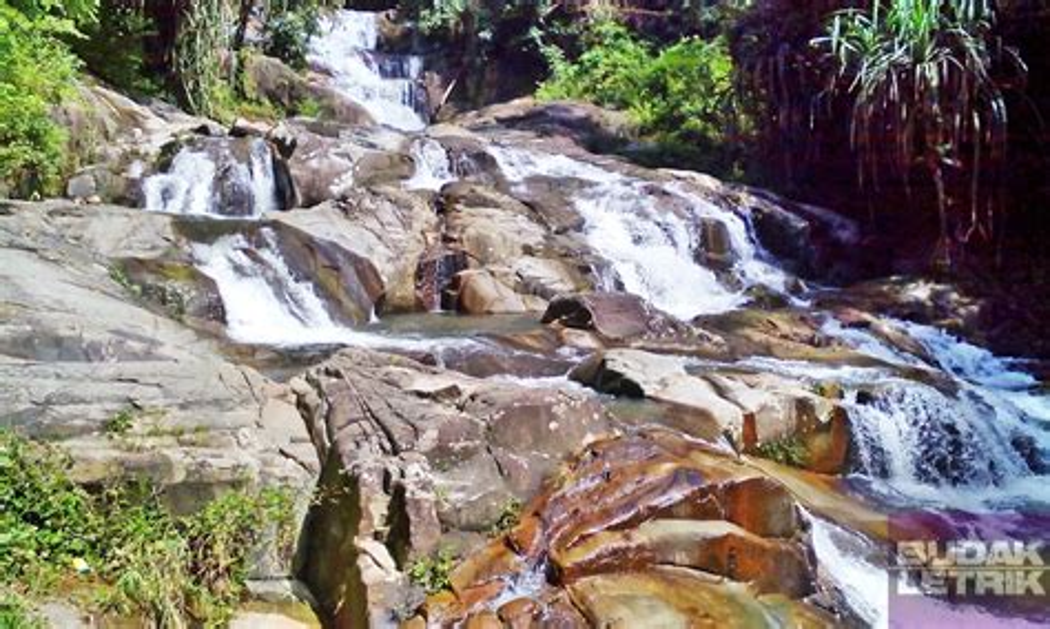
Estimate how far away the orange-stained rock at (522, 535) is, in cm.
415.6
